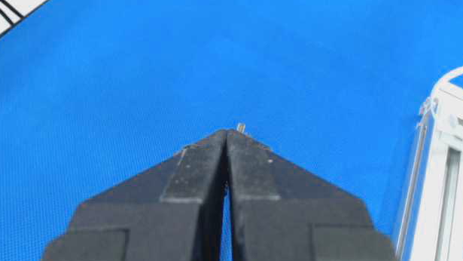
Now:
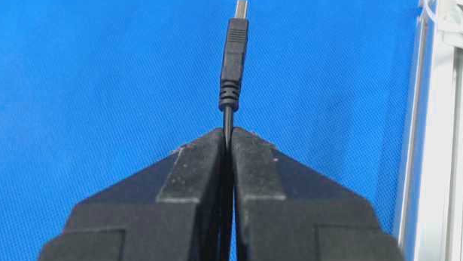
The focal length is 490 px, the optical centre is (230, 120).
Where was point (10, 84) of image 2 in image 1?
[75, 96]
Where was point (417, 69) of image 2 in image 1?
[415, 159]
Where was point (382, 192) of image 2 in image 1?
hidden
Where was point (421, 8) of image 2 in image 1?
[421, 116]
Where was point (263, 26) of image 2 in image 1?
[292, 101]
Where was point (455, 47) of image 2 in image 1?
[449, 147]
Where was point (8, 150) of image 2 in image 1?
[63, 146]
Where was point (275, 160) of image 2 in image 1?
on the gripper
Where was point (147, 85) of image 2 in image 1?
[189, 123]
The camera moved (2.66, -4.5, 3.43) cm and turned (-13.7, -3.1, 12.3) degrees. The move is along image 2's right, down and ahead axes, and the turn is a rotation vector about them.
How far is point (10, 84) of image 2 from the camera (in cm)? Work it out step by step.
Same point in image 1: (75, 96)
Lens distortion: small
Without the rotation = (75, 96) rotated by (13.7, 3.1, -12.3) degrees = (85, 9)
Disparity in x = 85 - 10 = 75 px
Pixels from centre = 85 - 230 = -145 px
Depth = (focal length * move right - pixels from centre * move ahead) / disparity = (490 * 2.66 - (-145) * 3.43) / 75 = (1303.4 - (-497.35)) / 75 = 1800.75 / 75 = 24.0 cm
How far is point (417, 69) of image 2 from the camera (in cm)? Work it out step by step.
Same point in image 1: (415, 159)
Lens distortion: small
Without the rotation = (415, 159) rotated by (13.7, 3.1, -12.3) degrees = (441, -4)
Disparity in y = -4 - 69 = -73 px
Pixels from centre = -4 - 120 = -124 px
Depth = (focal length * move down - pixels from centre * move ahead) / disparity = (490 * (-4.5) - (-124) * 3.43) / (-73) = (-2205 - (-425.32)) / (-73) = -1779.68 / (-73) = 24.4 cm
